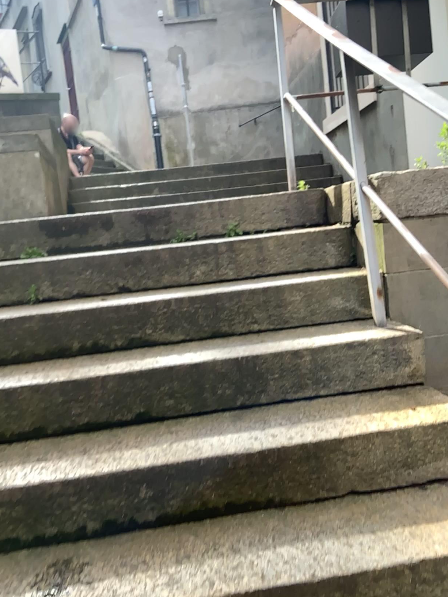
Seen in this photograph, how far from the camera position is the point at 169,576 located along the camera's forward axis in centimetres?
125

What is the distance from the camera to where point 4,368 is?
1.92 meters

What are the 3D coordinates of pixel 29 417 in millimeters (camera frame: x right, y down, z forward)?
(-575, 351, 1742)

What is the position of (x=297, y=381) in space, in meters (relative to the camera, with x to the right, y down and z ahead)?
(0.23, 0.25, 1.80)

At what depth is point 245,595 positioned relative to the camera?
1.20 metres

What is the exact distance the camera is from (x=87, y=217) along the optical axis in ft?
8.64

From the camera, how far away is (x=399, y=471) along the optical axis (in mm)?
1535

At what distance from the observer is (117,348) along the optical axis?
205 centimetres

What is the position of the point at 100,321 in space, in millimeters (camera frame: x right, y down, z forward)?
(-428, 79, 2041)

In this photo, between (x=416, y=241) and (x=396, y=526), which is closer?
(x=396, y=526)

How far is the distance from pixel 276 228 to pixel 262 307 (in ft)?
2.02

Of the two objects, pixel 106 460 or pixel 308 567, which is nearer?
pixel 308 567

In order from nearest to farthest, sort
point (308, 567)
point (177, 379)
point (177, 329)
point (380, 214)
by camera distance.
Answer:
point (308, 567)
point (177, 379)
point (380, 214)
point (177, 329)

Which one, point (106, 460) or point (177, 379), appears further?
point (177, 379)

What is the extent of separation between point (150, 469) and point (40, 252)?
4.68 feet

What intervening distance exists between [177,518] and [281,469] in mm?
287

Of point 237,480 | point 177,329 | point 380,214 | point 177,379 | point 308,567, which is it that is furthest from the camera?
point 177,329

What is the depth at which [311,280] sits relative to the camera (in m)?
2.13

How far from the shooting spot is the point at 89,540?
4.78ft

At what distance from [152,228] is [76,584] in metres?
1.67

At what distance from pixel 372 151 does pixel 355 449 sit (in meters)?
3.50

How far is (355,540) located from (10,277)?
1623mm

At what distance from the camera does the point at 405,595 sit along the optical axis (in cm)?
122
